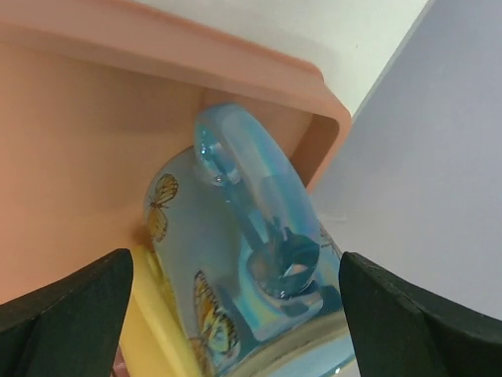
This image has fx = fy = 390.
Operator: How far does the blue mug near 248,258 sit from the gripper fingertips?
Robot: 1.1 centimeters.
